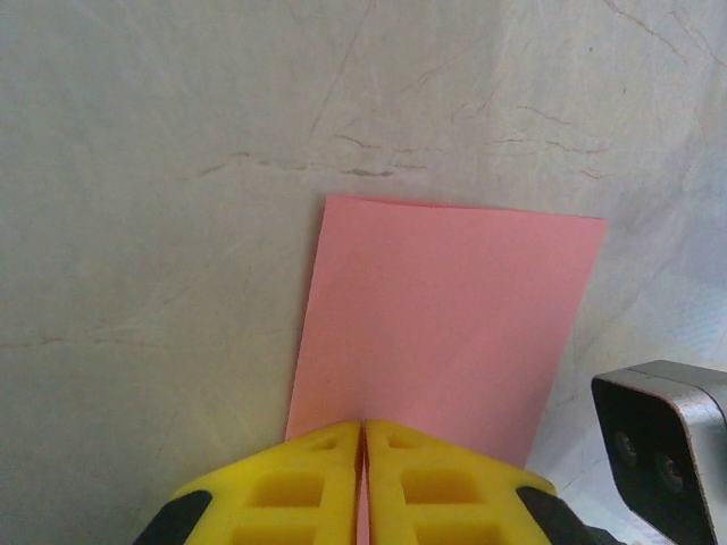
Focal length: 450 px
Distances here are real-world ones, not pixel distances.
From point 307,114, how far is point 499,18? Roughly is fine. Answer: 4 cm
Say the depth of point 404,35. Roughly is fine. Answer: 7 cm
Depth to point 294,504, please. Roughly is fine. Answer: 7 cm
Work out whether point 469,217 or point 307,114 is the more distant one. Answer: point 469,217
